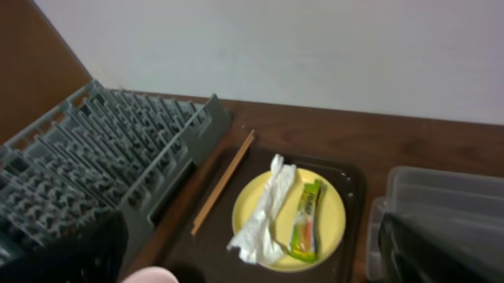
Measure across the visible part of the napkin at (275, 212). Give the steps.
Real size ≈ 16.6 cm
Edge pixels: (249, 263), (295, 175)
Apparent size = √((295 - 249)² + (263 - 175)²) = 99 px
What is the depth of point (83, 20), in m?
0.763
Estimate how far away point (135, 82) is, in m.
0.881
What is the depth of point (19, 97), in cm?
79.0
